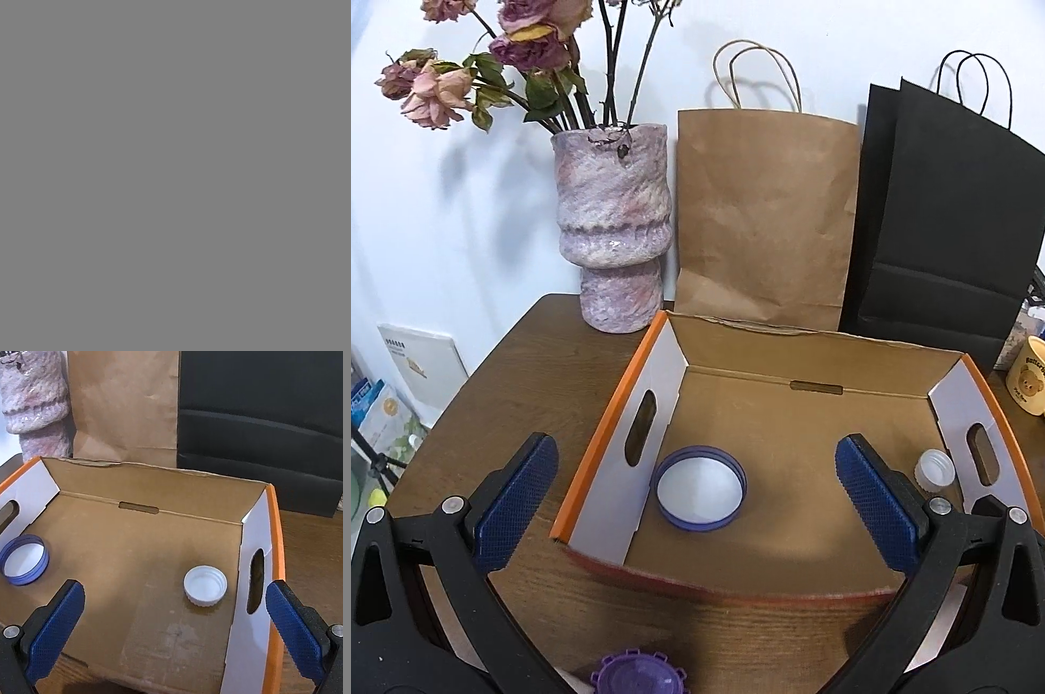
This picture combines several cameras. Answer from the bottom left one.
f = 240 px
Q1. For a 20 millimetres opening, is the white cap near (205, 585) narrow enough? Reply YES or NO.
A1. NO

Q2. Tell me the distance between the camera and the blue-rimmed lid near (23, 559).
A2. 243 millimetres

